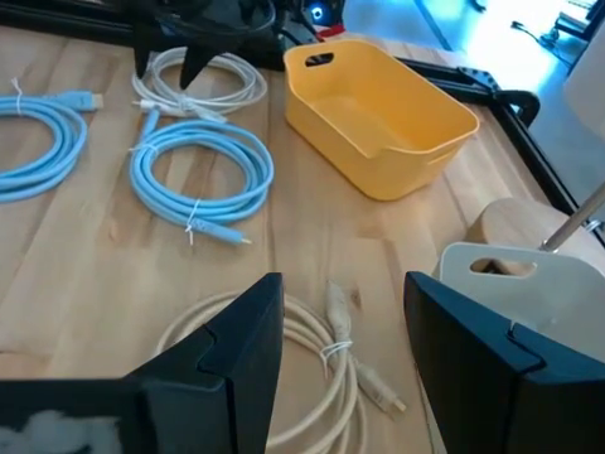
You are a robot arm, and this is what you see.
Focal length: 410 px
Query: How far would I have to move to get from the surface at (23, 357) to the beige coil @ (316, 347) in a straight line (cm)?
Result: 19.4
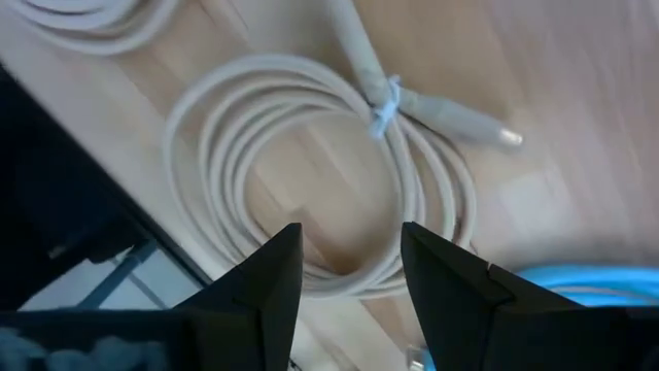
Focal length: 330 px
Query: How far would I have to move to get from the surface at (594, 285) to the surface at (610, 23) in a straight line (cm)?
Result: 11.6
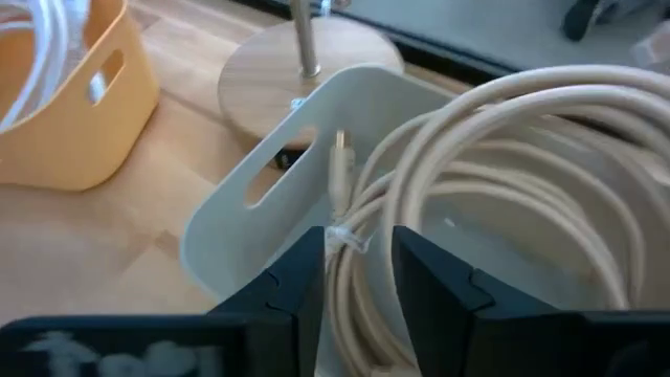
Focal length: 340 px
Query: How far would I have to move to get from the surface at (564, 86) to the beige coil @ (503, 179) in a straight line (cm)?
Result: 4.5
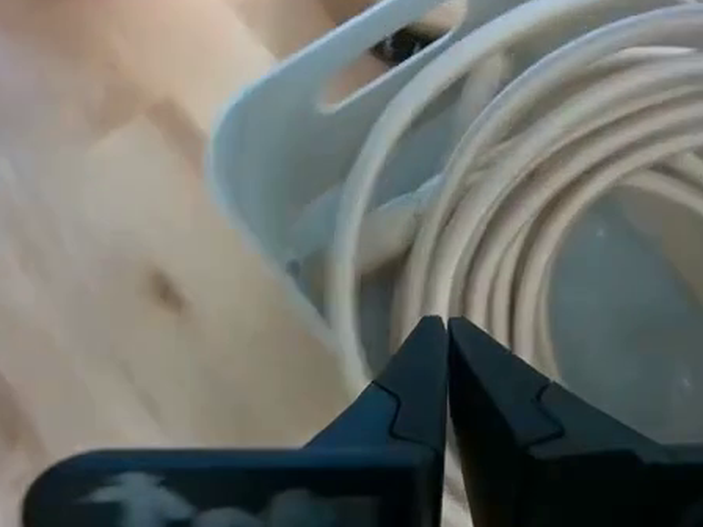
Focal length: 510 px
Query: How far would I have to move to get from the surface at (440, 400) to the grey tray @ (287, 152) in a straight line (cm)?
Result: 10.6
